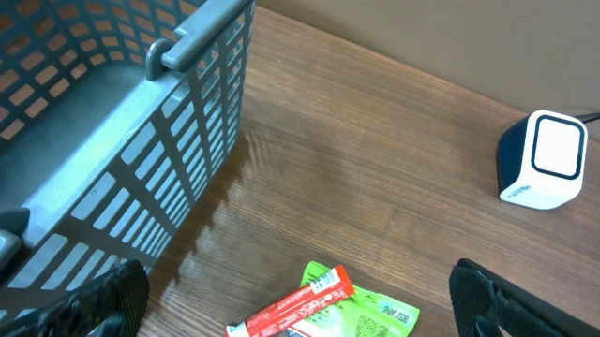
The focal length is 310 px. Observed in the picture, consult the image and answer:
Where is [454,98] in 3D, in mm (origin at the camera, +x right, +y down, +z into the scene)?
(273, -126, 539)

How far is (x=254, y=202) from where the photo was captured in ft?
1.344

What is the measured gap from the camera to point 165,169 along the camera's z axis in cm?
22.5

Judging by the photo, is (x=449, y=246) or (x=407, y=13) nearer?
(x=449, y=246)

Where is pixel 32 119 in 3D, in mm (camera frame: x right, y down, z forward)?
(-346, -64, 388)

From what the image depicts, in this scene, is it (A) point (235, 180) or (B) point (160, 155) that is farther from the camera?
(A) point (235, 180)

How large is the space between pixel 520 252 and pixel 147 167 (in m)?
0.490

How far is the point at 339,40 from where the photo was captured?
56.3cm

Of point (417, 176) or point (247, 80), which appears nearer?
point (417, 176)

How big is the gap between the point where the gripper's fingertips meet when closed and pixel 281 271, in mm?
298

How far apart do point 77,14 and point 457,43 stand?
55.0cm

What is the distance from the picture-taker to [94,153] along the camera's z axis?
5.56 inches

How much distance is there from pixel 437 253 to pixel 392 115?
0.226 metres

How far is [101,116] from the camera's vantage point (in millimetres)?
409

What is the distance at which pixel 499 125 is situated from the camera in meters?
0.527

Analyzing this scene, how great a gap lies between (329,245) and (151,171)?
0.845ft

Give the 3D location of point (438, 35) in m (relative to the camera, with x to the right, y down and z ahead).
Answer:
(0.226, -0.221, 0.496)

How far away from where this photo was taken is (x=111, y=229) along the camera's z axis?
0.632 ft

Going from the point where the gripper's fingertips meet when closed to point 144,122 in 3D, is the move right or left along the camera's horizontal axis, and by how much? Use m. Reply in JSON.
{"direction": "left", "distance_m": 0.078}

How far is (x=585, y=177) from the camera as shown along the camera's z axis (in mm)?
503

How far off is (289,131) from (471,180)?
29.2cm

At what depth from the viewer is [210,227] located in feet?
1.271

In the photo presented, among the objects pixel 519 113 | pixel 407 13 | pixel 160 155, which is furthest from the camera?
pixel 519 113

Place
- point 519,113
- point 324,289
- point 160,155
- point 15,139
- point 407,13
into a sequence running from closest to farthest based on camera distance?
point 160,155 → point 324,289 → point 15,139 → point 407,13 → point 519,113

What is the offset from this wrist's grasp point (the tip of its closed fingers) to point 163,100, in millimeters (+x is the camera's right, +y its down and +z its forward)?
(-72, -70, 65)

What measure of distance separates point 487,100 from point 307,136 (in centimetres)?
34.6

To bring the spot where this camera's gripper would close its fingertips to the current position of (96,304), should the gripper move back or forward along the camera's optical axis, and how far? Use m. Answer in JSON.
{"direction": "back", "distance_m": 0.023}
